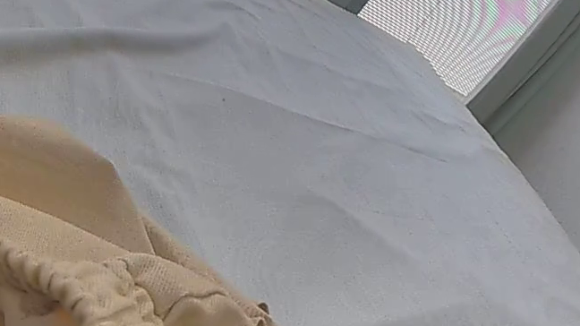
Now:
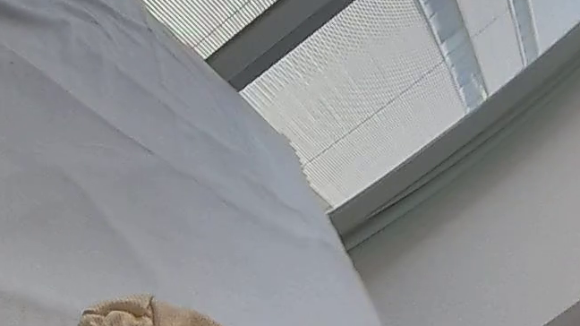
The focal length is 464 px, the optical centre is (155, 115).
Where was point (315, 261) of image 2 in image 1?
[486, 174]
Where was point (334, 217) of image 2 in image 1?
[476, 116]
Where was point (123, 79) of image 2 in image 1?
[289, 60]
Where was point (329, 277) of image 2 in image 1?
[504, 185]
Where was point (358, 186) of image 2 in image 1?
[486, 72]
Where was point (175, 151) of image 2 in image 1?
[360, 117]
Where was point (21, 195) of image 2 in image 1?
[302, 236]
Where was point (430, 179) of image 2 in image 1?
[557, 49]
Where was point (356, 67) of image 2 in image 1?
out of view
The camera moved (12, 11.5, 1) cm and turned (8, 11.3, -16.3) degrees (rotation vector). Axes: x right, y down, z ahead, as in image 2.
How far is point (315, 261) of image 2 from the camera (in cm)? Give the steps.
Match in image 1: (486, 174)
Lens distortion: too large to triangulate
Estimated depth ≈ 92.4 cm
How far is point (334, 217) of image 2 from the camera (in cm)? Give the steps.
Match in image 1: (476, 116)
Lens distortion: too large to triangulate
Estimated depth ≈ 194.4 cm
